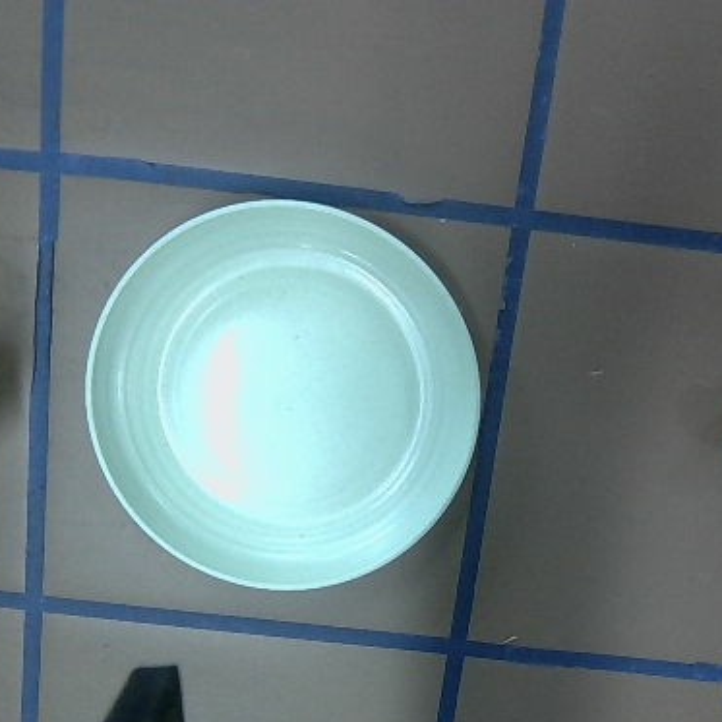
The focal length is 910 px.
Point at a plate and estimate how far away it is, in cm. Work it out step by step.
Pixel: (285, 386)
Opposite edges: (143, 255), (423, 536)
Apparent size = √((423 − 143)² + (536 − 255)²) = 397 px
Physical size ≈ 19.7 cm
Distance = focal length × physical size / apparent size = 910 × 19.7 / 397 = 45.2 cm
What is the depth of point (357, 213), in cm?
45.4
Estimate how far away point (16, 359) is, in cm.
46.9
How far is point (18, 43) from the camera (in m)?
0.433
